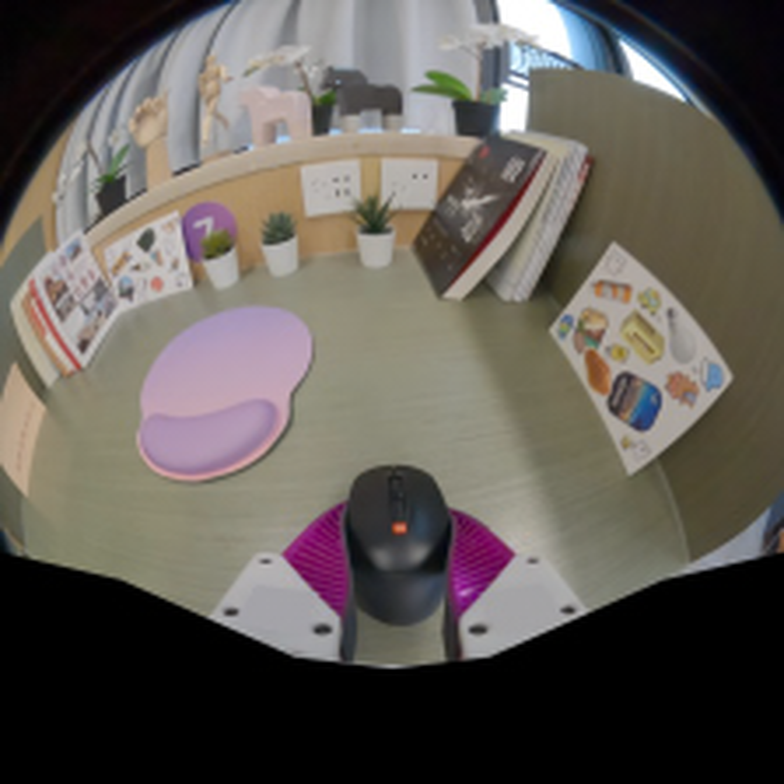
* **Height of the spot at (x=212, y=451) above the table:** 19 mm
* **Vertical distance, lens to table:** 224 mm
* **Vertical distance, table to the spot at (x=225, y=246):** 68 mm
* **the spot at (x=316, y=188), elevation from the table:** 125 mm
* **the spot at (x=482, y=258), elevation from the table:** 65 mm
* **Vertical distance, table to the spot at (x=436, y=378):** 0 mm
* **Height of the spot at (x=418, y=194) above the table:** 102 mm
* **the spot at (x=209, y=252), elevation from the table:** 67 mm
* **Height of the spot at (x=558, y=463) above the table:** 0 mm
